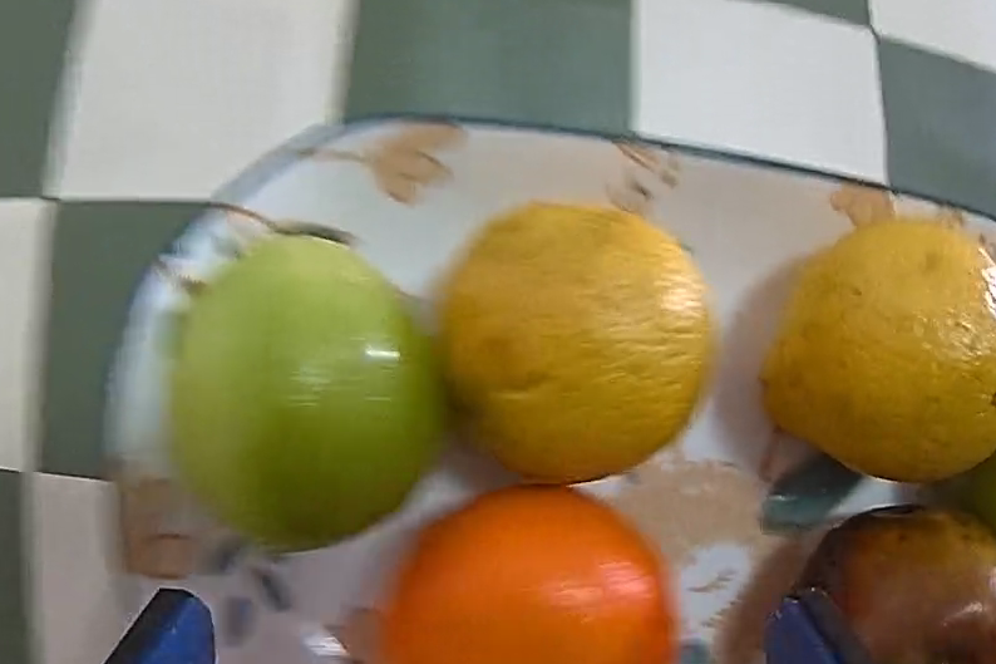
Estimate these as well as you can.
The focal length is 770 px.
Query: If you scanned the image starting at its right edge, which would you reach last, the reddish-brown apple at (940, 615) or the green apple at (306, 392)?
Result: the green apple
Query: Taking x as the pixel column, increasing rightward, which object would argmin over x return: the yellow citrus fruit at (578, 339) or the reddish-brown apple at (940, 615)?
Result: the yellow citrus fruit
Query: If this photo were printed on thin paper and viewed through the back against a light, would the green apple at (306, 392) appear to the left or right of the orange at (528, 624)?
Result: right
Query: If you cropped rows off the top of the photo one at a time, which of the yellow citrus fruit at (578, 339) or the reddish-brown apple at (940, 615) would disappear first?
Result: the yellow citrus fruit
